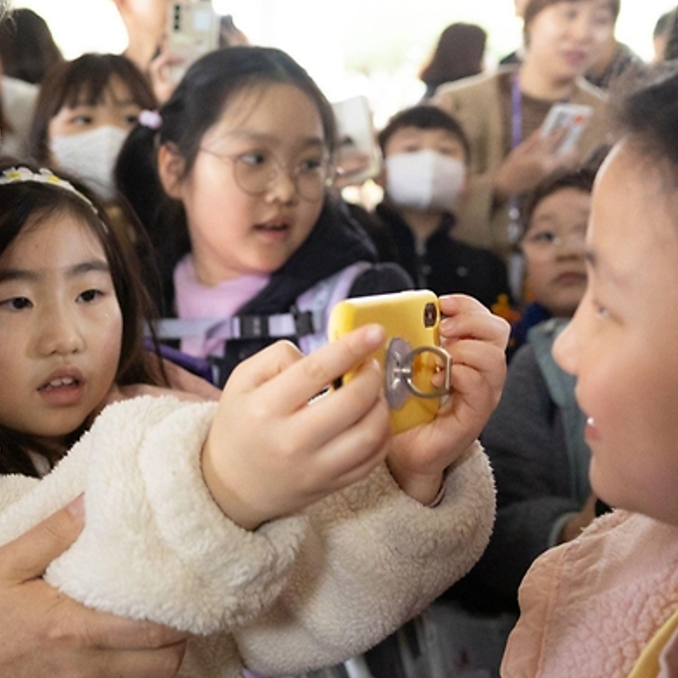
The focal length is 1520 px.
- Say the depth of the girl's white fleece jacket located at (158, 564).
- 42.0 inches
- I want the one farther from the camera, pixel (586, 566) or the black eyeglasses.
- the black eyeglasses
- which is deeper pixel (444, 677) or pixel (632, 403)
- pixel (444, 677)
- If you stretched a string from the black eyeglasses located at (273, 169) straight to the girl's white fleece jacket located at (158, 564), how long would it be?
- 23.3 inches
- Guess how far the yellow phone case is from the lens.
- 40.1 inches
